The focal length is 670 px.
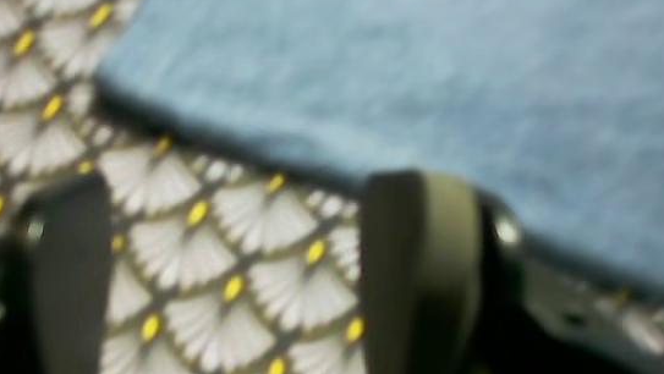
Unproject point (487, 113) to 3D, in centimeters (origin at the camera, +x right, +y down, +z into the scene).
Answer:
(5.2, -2.5, 24.3)

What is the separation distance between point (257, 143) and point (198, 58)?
0.038 meters

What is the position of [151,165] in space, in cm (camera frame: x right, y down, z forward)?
(-5.9, -0.7, 21.3)

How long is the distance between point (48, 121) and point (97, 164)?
2.3cm

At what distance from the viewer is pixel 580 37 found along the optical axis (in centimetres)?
26.6

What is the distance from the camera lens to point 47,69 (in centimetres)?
22.1

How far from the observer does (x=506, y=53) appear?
0.840ft

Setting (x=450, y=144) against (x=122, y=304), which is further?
(x=450, y=144)

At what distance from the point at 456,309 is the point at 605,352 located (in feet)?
0.061

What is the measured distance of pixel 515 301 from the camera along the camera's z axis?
0.273 ft

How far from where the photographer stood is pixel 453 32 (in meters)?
0.256

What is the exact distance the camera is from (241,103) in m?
0.226

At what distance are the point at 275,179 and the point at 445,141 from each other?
60mm

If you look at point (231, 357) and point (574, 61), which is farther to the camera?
point (574, 61)

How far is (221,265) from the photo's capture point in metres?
0.203

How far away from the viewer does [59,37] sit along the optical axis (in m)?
0.227

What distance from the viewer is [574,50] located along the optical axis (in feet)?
0.861

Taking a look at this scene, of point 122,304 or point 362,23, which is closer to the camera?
point 122,304

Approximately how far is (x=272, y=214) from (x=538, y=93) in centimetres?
10.7

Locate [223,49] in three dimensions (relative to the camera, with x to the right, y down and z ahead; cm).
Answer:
(-3.9, -4.7, 23.5)

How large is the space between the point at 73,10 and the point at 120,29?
19 millimetres
